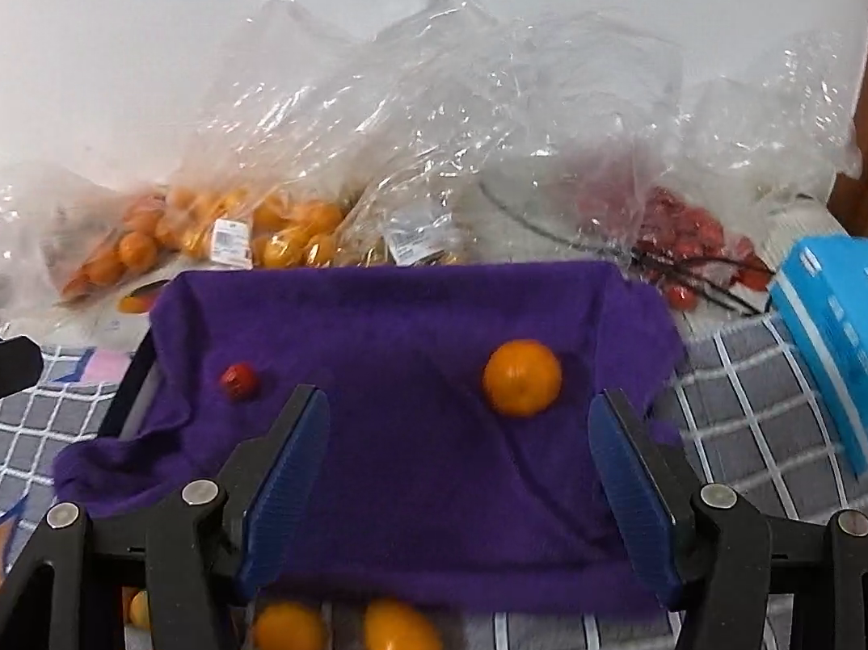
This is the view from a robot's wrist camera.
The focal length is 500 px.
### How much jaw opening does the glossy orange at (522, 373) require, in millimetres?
43 millimetres

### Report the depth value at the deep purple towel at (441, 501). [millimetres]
239 millimetres

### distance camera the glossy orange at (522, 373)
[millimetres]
257 millimetres

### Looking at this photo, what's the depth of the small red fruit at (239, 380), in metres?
0.283 metres

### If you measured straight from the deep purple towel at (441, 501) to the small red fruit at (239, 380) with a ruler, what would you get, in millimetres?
143 millimetres

